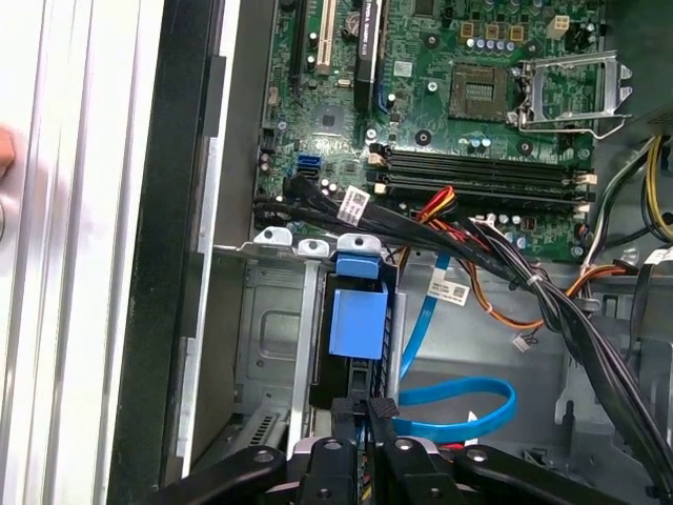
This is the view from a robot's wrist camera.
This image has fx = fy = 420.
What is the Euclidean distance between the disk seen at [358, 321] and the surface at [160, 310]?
7.4 centimetres

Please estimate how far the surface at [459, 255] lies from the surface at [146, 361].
17.5 centimetres

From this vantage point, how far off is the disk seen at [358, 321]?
16.6 centimetres

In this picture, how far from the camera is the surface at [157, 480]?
14.9 centimetres

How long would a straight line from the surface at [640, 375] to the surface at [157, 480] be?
32.4 centimetres

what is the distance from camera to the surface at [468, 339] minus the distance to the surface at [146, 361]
16.9 centimetres

